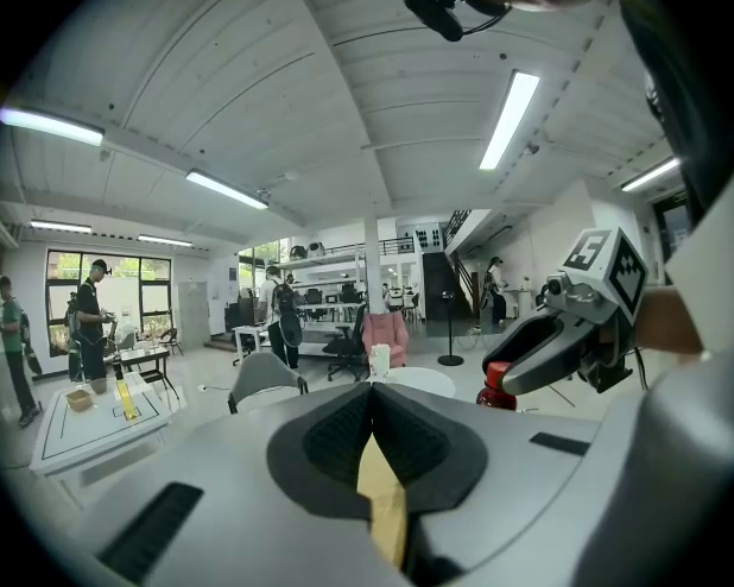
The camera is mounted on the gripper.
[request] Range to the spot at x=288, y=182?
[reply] 226.5 cm.
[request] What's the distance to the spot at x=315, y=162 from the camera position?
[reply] Approximately 192.3 cm.
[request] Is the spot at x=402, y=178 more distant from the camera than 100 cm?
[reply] Yes
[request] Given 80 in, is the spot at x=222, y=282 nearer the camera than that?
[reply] No
